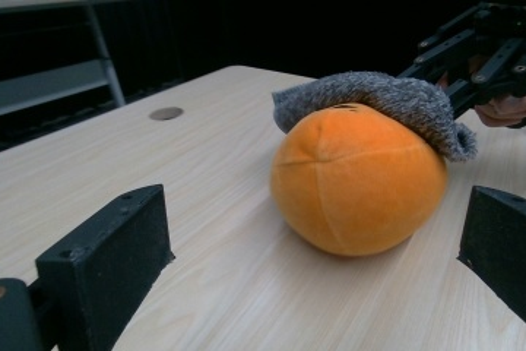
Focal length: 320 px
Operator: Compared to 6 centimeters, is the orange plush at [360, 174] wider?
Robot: yes
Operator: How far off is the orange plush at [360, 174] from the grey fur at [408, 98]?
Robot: about 6.6 centimeters
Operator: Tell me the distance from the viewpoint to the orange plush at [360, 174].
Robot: about 18.7 centimeters
